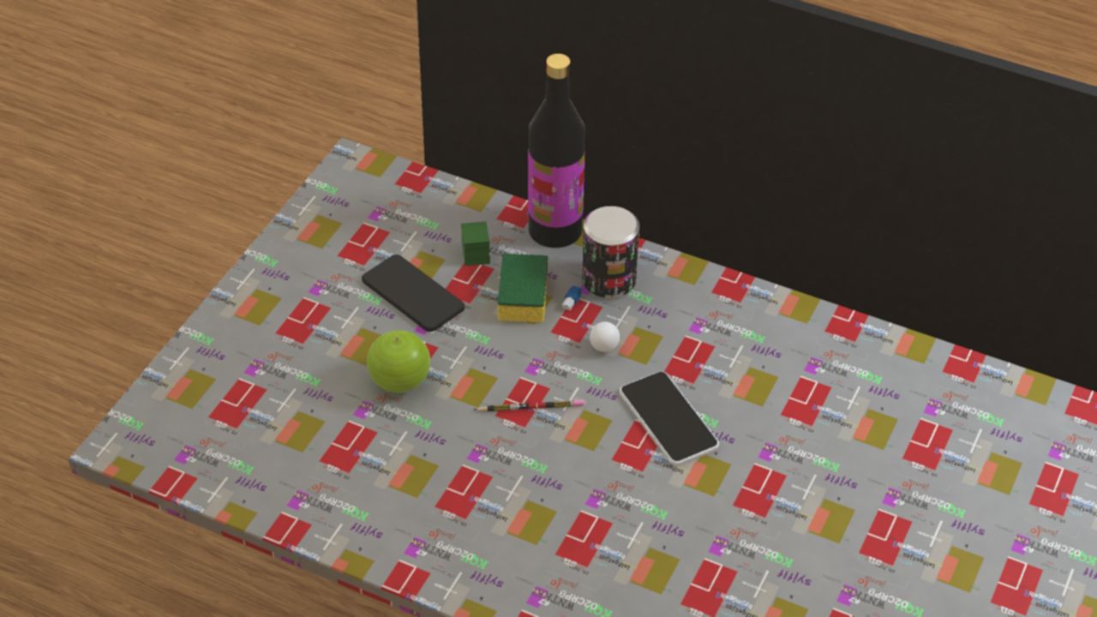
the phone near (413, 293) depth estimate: 262 cm
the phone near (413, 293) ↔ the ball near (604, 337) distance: 28 cm
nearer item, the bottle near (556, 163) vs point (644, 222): The bottle near (556, 163)
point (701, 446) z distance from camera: 244 cm
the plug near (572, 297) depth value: 262 cm
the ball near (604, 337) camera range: 254 cm
